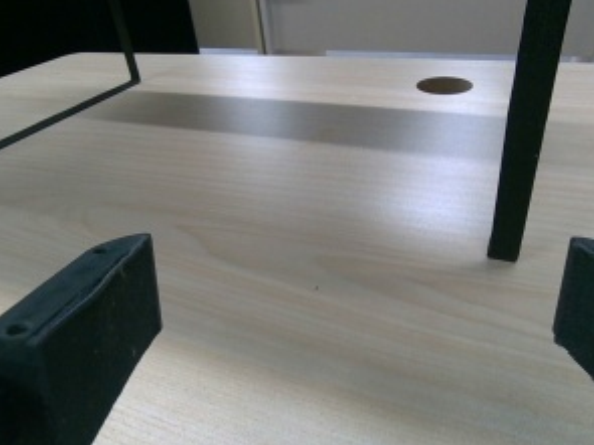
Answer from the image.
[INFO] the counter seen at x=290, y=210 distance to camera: 0.259 meters
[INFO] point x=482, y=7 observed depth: 1.250 meters
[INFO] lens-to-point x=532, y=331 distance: 0.179 meters
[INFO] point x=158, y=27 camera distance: 1.404 meters
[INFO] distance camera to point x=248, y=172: 0.300 meters
